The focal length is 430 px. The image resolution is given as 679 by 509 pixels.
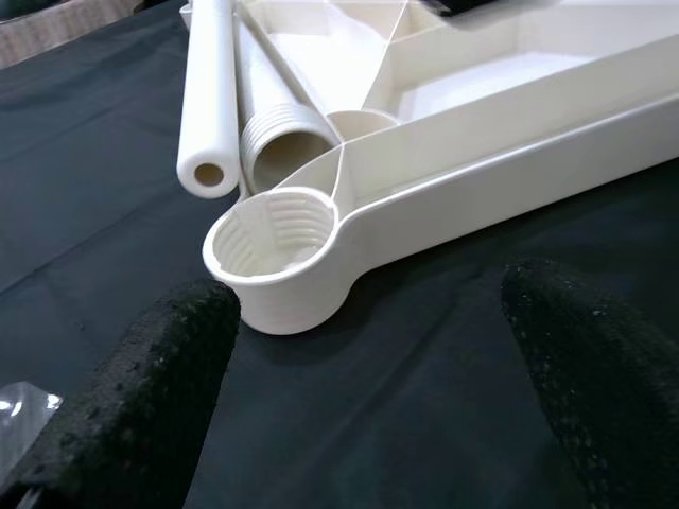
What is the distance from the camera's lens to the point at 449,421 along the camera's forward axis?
0.14 metres

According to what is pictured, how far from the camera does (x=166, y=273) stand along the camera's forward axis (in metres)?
0.22

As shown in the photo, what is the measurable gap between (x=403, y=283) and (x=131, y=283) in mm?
138

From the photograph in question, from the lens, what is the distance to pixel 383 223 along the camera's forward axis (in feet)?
0.57

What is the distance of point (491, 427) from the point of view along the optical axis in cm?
13.5

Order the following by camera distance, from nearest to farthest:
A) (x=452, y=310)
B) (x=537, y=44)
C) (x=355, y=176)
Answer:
(x=452, y=310) → (x=355, y=176) → (x=537, y=44)

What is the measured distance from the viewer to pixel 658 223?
0.594 ft

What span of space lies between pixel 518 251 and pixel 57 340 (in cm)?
21.3

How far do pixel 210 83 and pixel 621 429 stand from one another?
22.8 centimetres

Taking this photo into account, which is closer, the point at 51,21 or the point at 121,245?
the point at 121,245

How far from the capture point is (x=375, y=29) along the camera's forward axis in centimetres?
37.6

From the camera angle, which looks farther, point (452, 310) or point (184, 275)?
point (184, 275)

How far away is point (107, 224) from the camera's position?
10.19 inches

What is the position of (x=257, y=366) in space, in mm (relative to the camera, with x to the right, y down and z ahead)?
(-34, 46, 168)

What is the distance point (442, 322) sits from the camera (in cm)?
16.7

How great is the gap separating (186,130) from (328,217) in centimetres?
7.5

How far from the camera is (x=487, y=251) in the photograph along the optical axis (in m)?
0.19

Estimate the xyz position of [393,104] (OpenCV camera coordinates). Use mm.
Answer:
(34, -101, 298)

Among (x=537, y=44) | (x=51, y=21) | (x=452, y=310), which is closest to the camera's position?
(x=452, y=310)

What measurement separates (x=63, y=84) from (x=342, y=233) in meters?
0.47

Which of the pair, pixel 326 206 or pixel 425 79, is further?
pixel 425 79

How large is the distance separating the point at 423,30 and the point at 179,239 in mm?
233

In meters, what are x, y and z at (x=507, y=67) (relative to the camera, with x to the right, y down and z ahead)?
(0.118, -0.132, 0.308)
